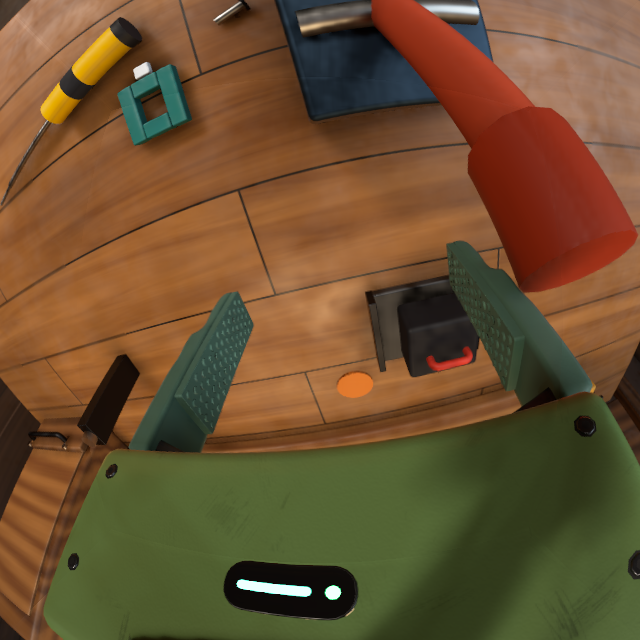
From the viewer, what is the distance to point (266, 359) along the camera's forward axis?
386 mm

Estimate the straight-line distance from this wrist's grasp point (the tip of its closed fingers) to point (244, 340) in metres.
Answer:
0.05

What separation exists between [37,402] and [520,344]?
31.23 inches

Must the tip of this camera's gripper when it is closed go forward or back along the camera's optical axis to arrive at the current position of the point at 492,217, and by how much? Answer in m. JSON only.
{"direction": "back", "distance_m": 0.060}

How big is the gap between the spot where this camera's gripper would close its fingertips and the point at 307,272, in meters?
0.18

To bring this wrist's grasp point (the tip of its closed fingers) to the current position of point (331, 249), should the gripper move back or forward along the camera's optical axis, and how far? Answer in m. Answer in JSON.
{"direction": "forward", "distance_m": 0.160}

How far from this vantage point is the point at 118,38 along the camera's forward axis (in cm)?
14.2

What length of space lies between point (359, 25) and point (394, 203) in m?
0.17

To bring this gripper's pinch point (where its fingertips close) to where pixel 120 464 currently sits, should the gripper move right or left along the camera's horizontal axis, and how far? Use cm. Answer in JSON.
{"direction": "left", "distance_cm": 5.7}

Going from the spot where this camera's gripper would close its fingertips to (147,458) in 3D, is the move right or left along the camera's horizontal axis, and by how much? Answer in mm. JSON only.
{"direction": "left", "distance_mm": 49}

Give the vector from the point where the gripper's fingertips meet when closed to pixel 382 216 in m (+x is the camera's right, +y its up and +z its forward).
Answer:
(0.050, 0.085, 0.141)

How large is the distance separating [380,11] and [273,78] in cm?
12.7

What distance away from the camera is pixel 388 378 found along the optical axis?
413 mm

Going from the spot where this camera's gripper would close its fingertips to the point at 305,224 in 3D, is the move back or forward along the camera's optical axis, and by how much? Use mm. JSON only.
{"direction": "forward", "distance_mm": 144}

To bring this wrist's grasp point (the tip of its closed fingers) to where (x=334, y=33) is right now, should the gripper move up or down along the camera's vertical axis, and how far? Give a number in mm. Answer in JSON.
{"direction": "up", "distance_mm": 162}

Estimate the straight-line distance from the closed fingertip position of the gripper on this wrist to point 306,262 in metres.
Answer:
0.17

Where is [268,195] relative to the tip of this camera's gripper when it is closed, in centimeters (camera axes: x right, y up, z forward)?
(-5.9, 10.1, 12.6)

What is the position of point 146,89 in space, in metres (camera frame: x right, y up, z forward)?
(-0.154, 0.204, 0.190)

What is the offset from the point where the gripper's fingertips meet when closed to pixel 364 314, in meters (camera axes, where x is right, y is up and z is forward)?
(0.040, -0.010, 0.206)

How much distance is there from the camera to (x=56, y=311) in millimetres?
332
